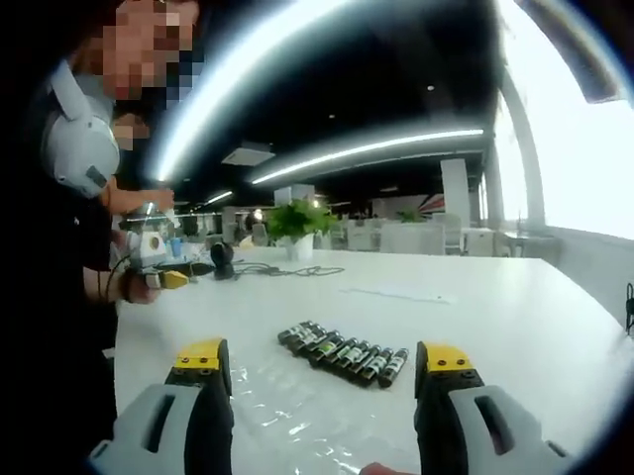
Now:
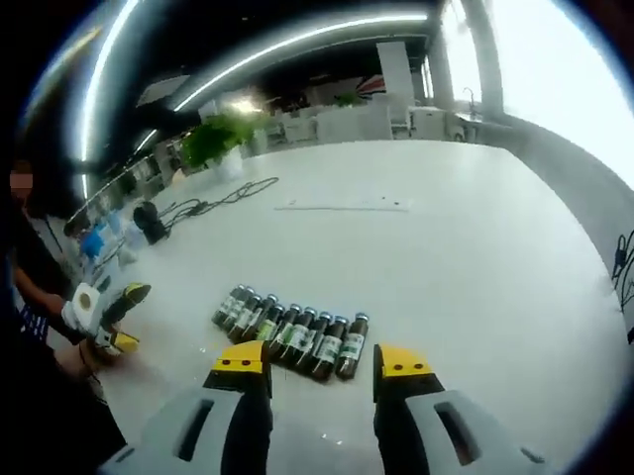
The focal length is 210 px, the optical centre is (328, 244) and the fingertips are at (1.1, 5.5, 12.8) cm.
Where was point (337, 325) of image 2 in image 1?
[385, 352]
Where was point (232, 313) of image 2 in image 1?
[299, 334]
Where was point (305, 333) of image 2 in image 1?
[359, 353]
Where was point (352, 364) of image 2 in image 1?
[393, 374]
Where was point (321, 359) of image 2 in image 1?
[369, 368]
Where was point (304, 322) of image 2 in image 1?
[360, 347]
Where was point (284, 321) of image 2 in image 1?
[344, 345]
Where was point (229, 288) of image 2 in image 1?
[295, 324]
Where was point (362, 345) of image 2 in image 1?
[402, 364]
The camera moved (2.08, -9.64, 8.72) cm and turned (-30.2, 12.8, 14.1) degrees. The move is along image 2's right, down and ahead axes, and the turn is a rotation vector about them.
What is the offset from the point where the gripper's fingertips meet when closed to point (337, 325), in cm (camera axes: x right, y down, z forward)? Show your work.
In image 1: (385, 352)
Lens distortion: too large to triangulate
Depth ≈ 19.8 cm
Right of the camera ≈ 0.9 cm
Down from the camera ≈ 8.1 cm
Offset = (right, down, depth) - fingertips = (0.9, 8.1, 19.8) - (1.1, 5.5, 12.8) = (-0.2, 2.6, 7.0) cm
Would the fingertips close on that exact spot? no
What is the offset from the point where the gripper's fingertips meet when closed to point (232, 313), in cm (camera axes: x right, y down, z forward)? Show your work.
In image 1: (299, 334)
Lens distortion: large, but it mostly cancels out here
With the camera's turn undone = (299, 334) rotated by (30.2, -12.8, -14.1) degrees = (262, 230)
Shift in y = 230 - 313 = -83 px
Pixels from centre = 230 - 244 = -14 px
Depth = (focal length · move down - pixels from centre · move ahead) / shift = (210 · (-9.64) - (-14) · 8.72) / (-83) = (-2024.4 - (-122.08)) / (-83) = -1902.32 / (-83) = 22.9 cm
Right of the camera ≈ -11.8 cm
Down from the camera ≈ 8.5 cm
Offset = (right, down, depth) - fingertips = (-11.8, 8.5, 22.9) - (1.1, 5.5, 12.8) = (-12.9, 3.0, 10.1) cm
Would the fingertips close on that exact spot? no
